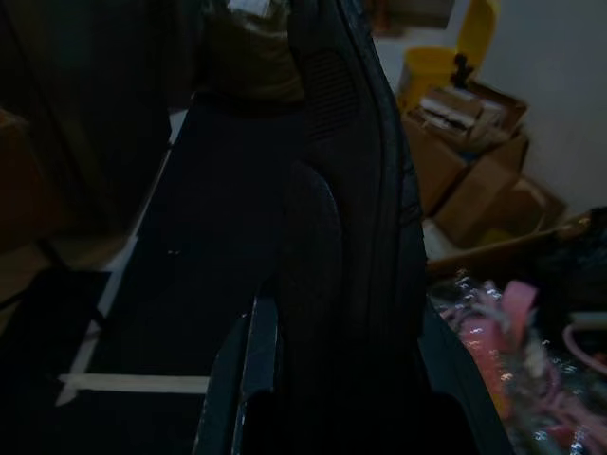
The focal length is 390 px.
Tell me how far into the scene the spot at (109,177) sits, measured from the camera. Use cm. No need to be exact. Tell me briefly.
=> From the viewpoint of this photo, the spot at (109,177) is 94 cm away.
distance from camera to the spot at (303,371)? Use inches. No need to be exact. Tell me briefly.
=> The spot at (303,371) is at a depth of 3 in.
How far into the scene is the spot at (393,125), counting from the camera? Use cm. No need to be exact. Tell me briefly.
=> The spot at (393,125) lies at roughly 7 cm from the camera.
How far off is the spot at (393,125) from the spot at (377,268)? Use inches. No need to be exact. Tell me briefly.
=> Straight-line distance, the spot at (377,268) to the spot at (393,125): 1 in.
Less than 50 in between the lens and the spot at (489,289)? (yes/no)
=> Yes
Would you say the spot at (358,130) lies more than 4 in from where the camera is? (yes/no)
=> No
